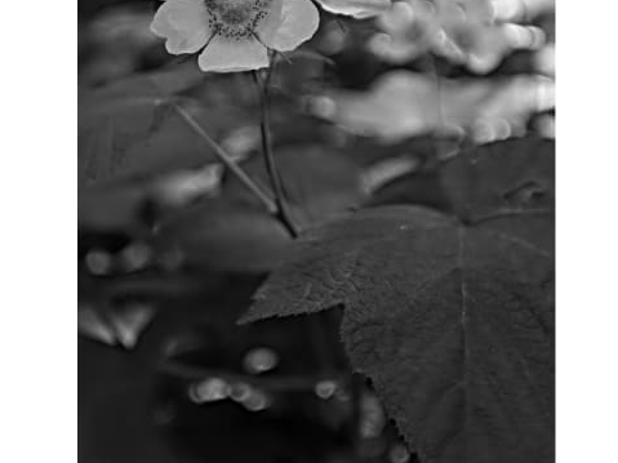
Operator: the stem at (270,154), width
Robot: 3 mm
